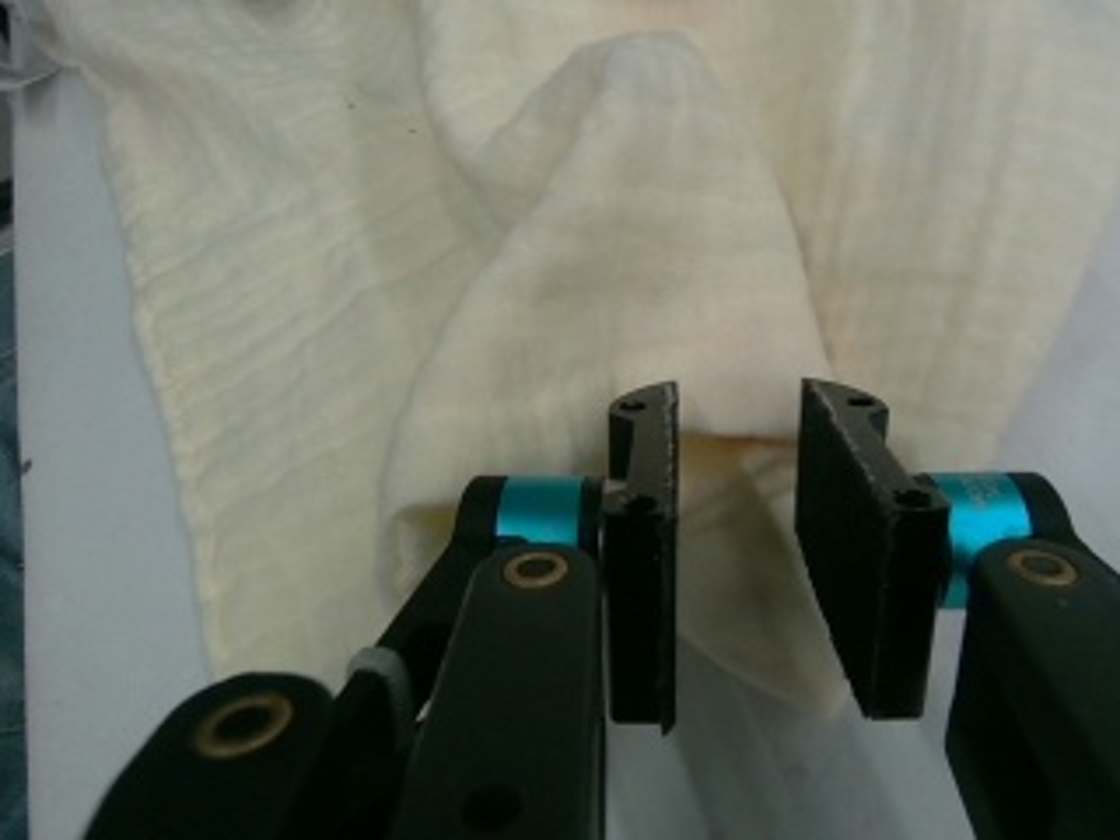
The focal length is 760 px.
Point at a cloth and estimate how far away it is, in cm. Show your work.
Location: (488, 211)
Endpoints: (145, 355), (1037, 355)
Apparent size = 1037 − 145 = 892 px
Actual size ≈ 17.6 cm
Distance from the camera = focal length × actual size / apparent size = 760 × 17.6 / 892 = 15.0 cm
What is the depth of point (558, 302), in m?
0.117
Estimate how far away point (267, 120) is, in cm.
19.3
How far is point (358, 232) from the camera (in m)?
0.167
